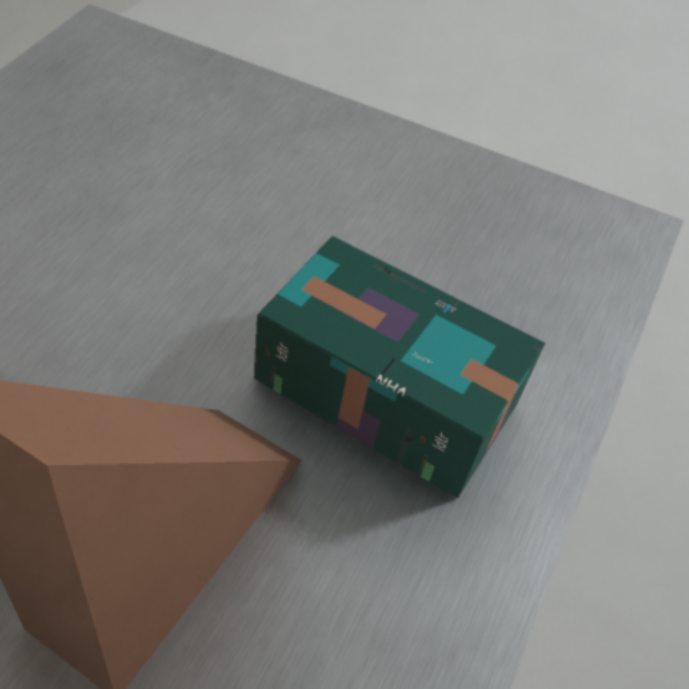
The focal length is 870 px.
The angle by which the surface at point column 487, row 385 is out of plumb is 90 deg.
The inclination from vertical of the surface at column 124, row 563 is 0 deg.
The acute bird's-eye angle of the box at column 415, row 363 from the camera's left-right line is 32 deg.
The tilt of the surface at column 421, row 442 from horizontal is 90 deg.
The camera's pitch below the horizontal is 50 deg.
